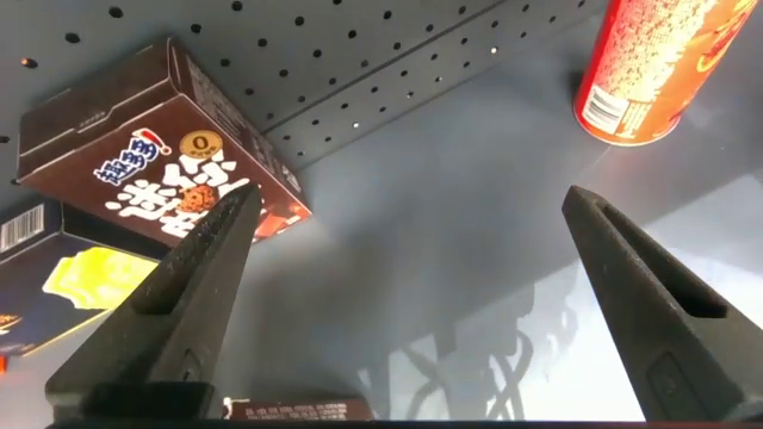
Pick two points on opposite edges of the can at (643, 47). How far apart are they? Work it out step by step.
Actual span ≈ 6.3 cm
Endpoints: (603, 21), (701, 85)
Span in the image = √((701 - 603)² + (85 - 21)²) = 117 px
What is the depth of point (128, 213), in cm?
22.4
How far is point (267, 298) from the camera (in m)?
0.286
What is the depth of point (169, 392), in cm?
6.4
